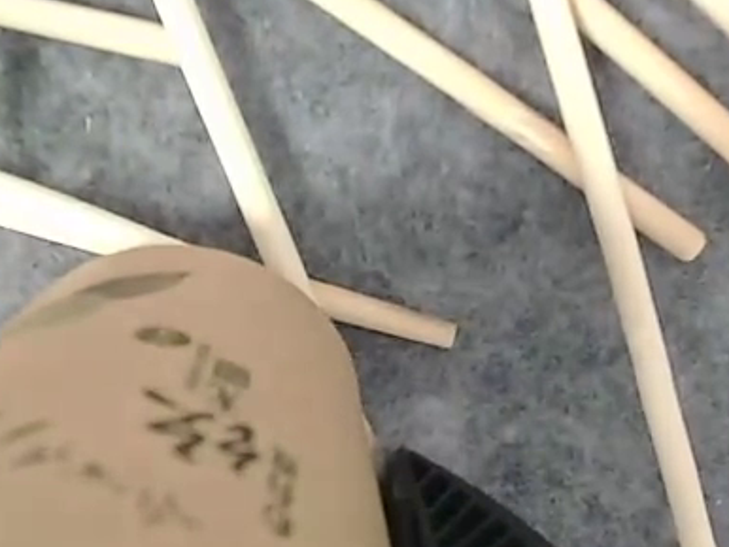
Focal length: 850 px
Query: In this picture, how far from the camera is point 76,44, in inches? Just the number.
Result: 5.9
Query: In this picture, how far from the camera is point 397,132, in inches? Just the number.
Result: 5.7
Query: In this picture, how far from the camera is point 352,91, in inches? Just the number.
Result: 5.7
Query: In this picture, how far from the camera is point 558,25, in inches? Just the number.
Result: 5.4
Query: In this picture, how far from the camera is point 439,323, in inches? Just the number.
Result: 5.7
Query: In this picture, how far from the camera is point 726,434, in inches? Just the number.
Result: 5.5
